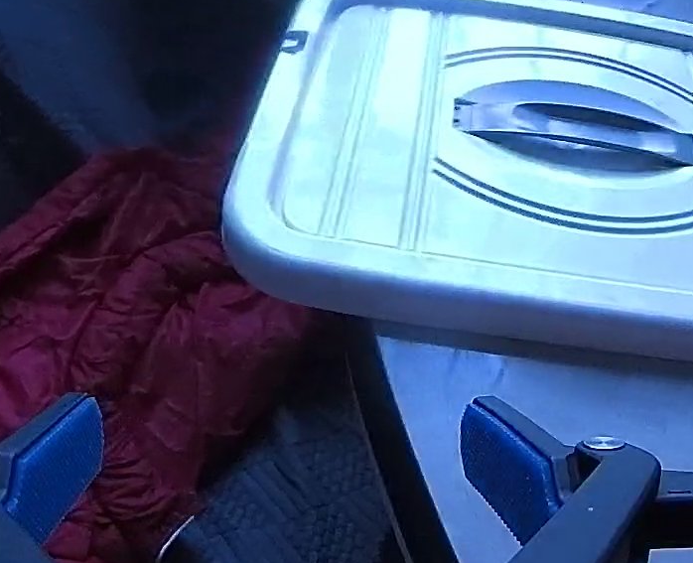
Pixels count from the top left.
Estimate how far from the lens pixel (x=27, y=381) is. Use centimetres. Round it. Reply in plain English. The estimated depth of pixel (x=27, y=381) from the camera is 50 centimetres.
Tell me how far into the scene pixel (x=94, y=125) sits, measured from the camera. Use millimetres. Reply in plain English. Pixel (x=94, y=125) appears at a camera distance of 627 millimetres.
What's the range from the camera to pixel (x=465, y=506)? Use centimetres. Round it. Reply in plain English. Seen from the camera, pixel (x=465, y=506) lies at a depth of 25 centimetres.
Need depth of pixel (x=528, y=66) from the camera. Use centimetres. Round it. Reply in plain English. Pixel (x=528, y=66) has a depth from the camera of 38 centimetres.
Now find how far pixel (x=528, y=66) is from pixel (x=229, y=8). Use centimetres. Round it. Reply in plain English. Pixel (x=229, y=8) and pixel (x=528, y=66) sit about 60 centimetres from each other.
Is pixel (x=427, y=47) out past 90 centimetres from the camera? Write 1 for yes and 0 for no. 0
